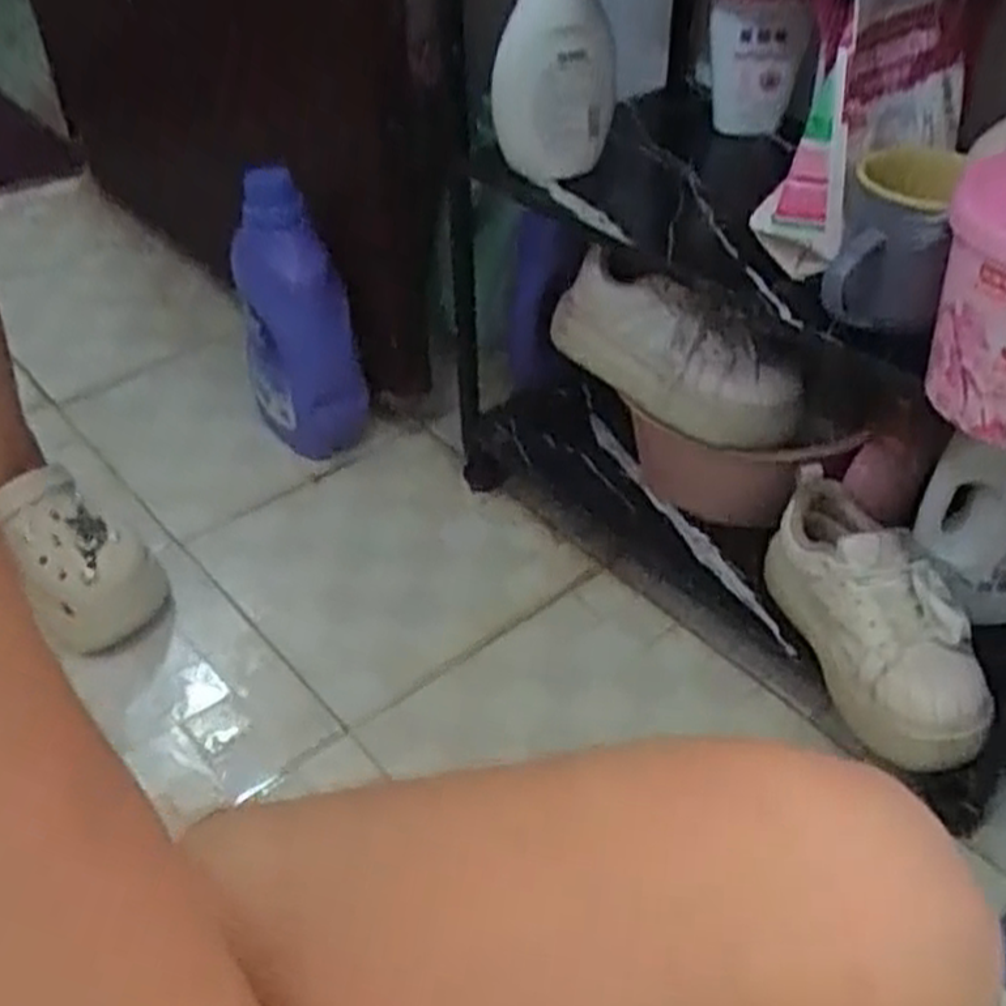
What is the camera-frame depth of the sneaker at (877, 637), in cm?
81.1
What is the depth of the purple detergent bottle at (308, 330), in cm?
106.5
